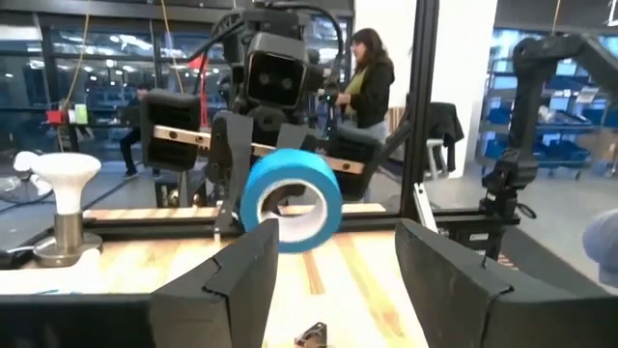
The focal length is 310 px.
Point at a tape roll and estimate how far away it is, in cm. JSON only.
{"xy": [291, 167], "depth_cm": 17.3}
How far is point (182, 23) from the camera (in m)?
3.58
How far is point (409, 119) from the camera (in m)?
0.64
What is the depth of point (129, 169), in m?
3.66
